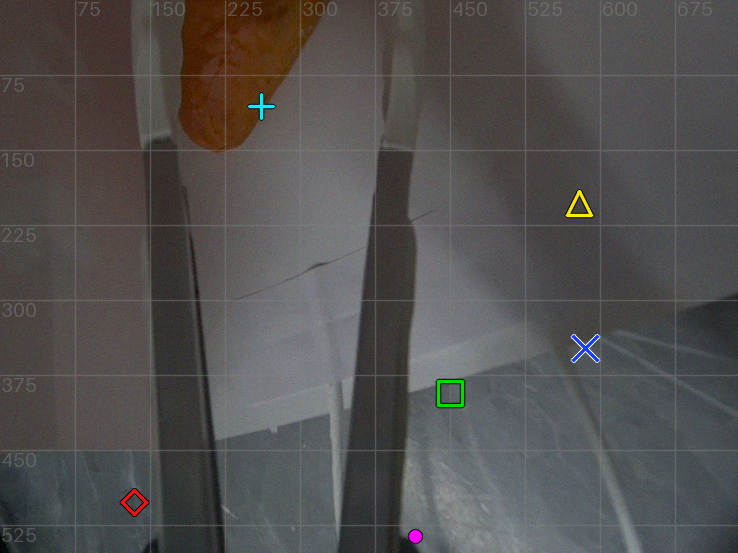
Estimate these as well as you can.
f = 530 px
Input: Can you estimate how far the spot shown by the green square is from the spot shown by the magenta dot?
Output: 5.2 centimetres.
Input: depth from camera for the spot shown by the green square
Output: 19.1 centimetres.
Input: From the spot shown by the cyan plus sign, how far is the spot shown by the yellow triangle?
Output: 11.8 centimetres.
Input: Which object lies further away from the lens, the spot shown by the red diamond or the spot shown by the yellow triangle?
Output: The spot shown by the red diamond.
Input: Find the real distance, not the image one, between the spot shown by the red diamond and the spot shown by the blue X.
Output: 24.5 centimetres.
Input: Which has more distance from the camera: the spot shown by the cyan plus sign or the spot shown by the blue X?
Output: The spot shown by the cyan plus sign.
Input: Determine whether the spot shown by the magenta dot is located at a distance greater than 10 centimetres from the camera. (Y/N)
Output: Y.
